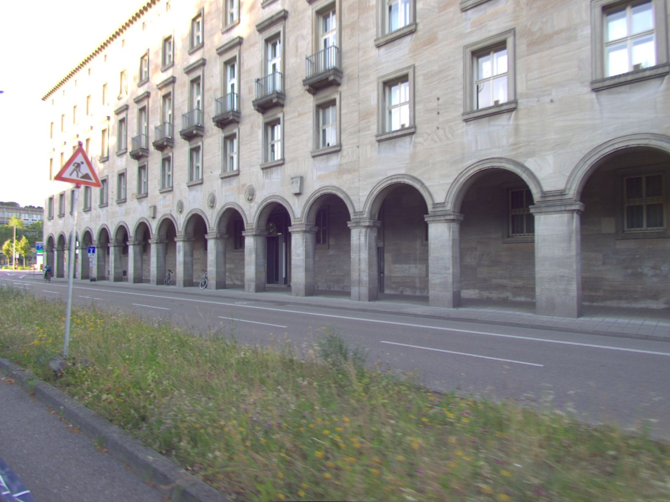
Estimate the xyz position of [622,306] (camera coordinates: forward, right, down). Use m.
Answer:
(14.61, 9.76, 1.84)

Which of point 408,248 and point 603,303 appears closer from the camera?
point 603,303

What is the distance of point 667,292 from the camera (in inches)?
546

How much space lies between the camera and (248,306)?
17.2 m

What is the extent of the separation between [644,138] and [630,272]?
503 centimetres

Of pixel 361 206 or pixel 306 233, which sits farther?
pixel 306 233

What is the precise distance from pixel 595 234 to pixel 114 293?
950 inches

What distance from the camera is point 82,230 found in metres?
38.3

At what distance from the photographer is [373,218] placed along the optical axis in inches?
690

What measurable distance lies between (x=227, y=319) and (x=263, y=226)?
10481 mm

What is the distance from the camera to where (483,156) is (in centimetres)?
1422

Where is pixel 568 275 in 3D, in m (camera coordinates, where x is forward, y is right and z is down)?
(12.55, 6.86, 0.70)

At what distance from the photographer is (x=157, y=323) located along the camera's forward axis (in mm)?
10884

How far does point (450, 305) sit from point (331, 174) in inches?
300

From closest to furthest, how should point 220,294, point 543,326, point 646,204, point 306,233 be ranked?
point 543,326, point 646,204, point 306,233, point 220,294

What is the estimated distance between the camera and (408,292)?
19.9 metres

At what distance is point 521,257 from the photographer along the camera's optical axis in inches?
658

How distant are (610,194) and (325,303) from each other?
432 inches

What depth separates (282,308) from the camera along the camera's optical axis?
655 inches

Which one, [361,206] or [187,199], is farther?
[187,199]

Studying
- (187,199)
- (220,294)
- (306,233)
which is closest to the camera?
(306,233)

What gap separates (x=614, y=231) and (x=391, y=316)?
8.28 m

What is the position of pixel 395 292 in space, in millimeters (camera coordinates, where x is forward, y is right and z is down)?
(20290, 2923, 1953)
